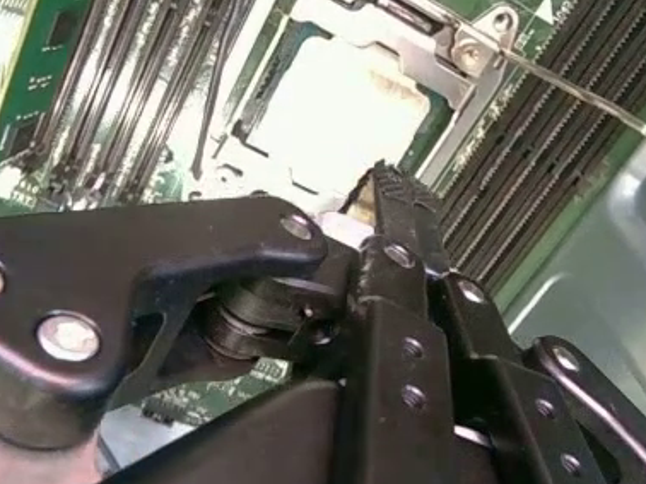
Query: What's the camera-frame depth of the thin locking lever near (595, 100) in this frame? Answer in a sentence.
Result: The estimated depth of the thin locking lever near (595, 100) from the camera is 0.209 meters.
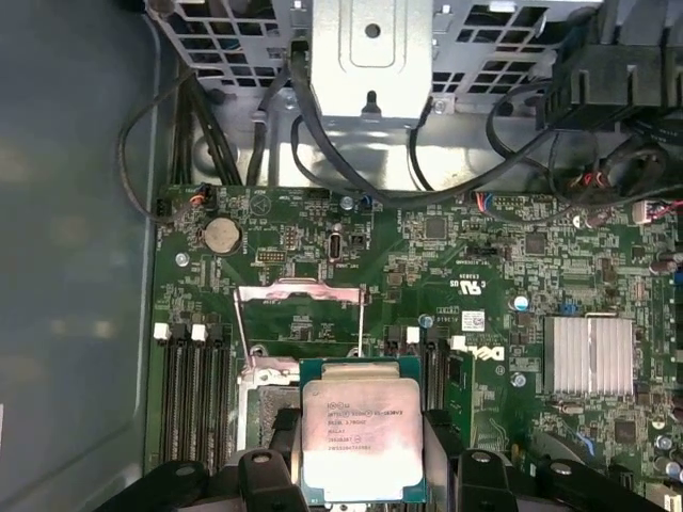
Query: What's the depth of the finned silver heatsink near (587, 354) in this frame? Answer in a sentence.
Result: The estimated depth of the finned silver heatsink near (587, 354) from the camera is 0.230 meters.
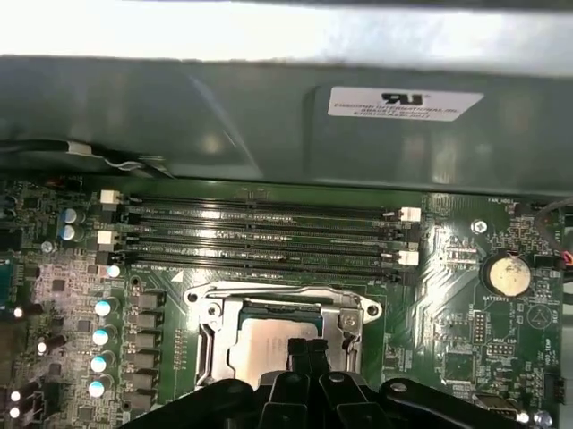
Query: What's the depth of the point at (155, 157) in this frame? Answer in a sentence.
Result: The estimated depth of the point at (155, 157) from the camera is 0.160 meters.
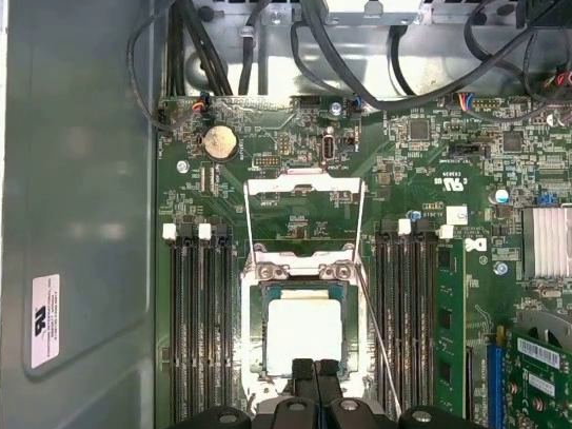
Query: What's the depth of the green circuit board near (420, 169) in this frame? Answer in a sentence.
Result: The estimated depth of the green circuit board near (420, 169) from the camera is 0.257 meters.
